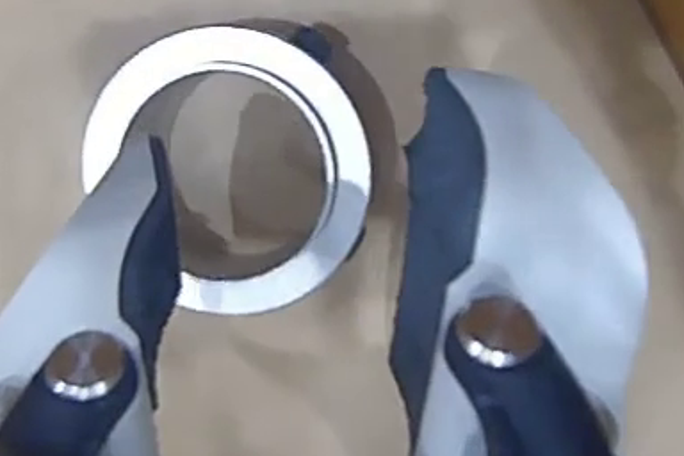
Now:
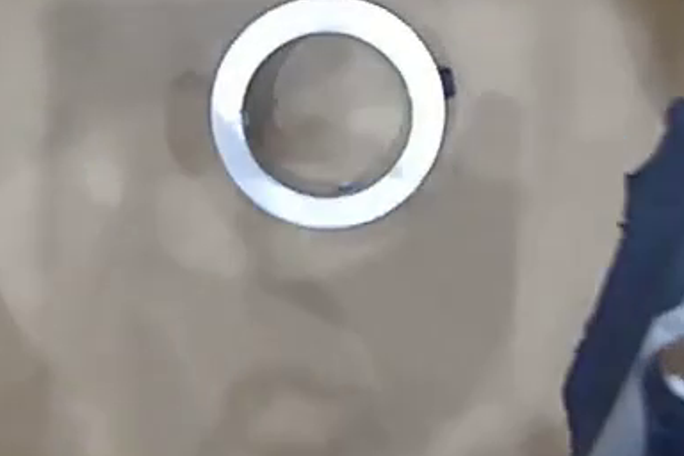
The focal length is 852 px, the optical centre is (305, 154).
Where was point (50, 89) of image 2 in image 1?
hidden
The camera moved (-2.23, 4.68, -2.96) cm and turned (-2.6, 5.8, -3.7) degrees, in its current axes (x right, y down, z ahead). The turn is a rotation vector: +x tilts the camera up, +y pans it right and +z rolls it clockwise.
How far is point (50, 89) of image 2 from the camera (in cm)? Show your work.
In image 1: hidden, so can't triangulate
Depth ≈ 19.6 cm
